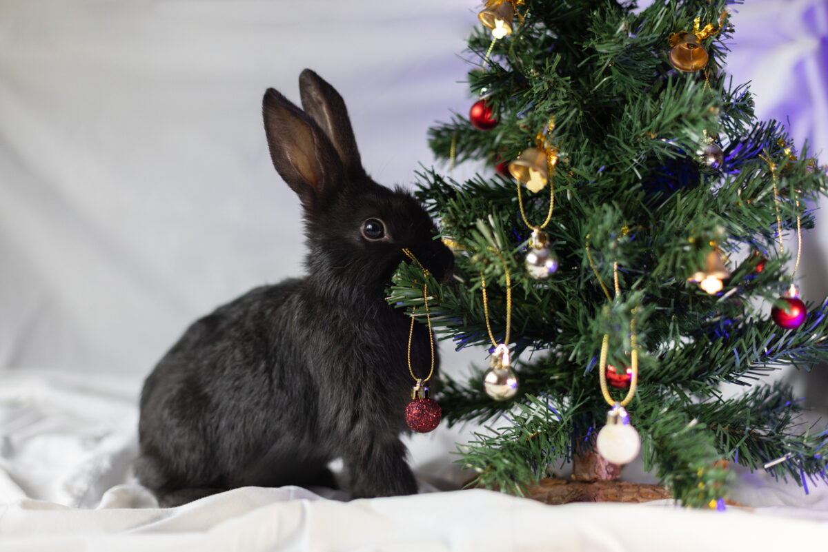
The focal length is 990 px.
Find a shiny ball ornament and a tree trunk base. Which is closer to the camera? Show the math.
Shiny ball ornament: at (617, 438), depth ≈ 45.4 cm
Tree trunk base: at (595, 491), depth ≈ 56.0 cm
Comparison: 45.4 < 56.0
Closer to the camera: shiny ball ornament
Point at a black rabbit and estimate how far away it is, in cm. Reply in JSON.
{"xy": [301, 337], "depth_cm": 54.9}
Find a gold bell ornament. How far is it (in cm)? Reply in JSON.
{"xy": [691, 46], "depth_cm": 49.8}
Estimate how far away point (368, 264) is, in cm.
53.0
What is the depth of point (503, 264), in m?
0.47
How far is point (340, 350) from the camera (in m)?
0.54
